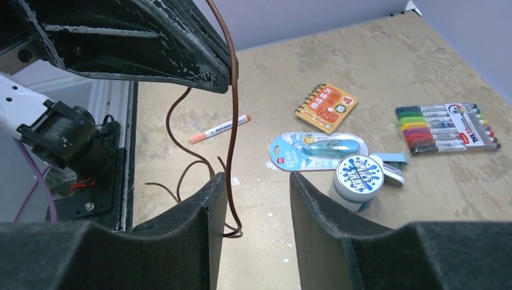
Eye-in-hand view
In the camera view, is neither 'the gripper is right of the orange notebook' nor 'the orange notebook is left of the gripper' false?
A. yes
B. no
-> B
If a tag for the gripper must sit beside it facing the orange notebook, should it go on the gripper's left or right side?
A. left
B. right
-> B
